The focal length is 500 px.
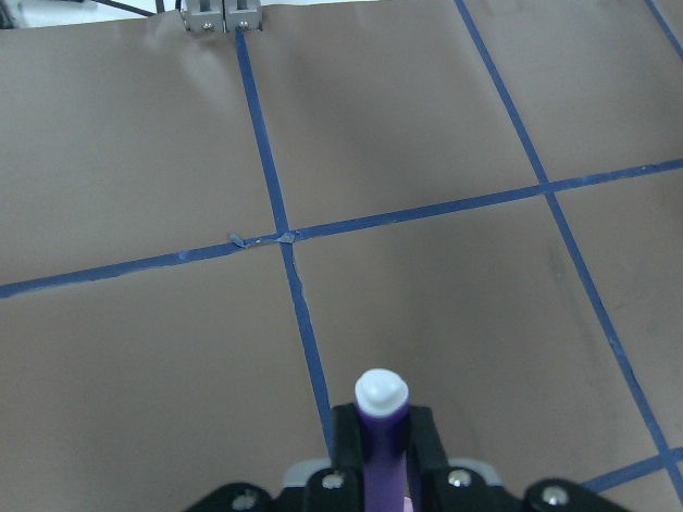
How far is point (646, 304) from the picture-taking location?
1.405 feet

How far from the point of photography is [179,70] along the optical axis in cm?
44.3

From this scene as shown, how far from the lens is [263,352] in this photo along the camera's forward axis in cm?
36.5

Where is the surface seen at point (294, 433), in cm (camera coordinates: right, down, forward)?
(-3.3, 12.2, 34.8)

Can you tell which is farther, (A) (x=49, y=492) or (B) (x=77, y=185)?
(B) (x=77, y=185)

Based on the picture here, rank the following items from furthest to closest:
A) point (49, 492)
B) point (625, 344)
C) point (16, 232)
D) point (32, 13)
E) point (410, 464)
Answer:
point (32, 13)
point (625, 344)
point (16, 232)
point (49, 492)
point (410, 464)

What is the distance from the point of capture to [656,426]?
15.33 inches

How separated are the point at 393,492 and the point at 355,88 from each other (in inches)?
16.17

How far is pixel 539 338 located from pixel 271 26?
36.8 centimetres

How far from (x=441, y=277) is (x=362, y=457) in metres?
0.29

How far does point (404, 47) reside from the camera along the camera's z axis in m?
0.49

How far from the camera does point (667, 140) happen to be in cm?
50.0

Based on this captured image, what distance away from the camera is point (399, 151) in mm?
447

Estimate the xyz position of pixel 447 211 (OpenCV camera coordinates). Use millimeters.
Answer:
(91, -38, 432)

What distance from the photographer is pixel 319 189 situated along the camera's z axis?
1.380 ft

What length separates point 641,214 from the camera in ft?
1.52

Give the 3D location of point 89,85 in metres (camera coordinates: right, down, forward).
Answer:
(-0.211, -0.144, 0.424)

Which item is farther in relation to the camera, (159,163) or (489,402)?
(159,163)

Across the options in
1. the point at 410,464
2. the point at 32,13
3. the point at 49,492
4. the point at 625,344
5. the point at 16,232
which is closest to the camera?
the point at 410,464

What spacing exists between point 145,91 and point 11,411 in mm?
266

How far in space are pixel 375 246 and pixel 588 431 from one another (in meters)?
0.21
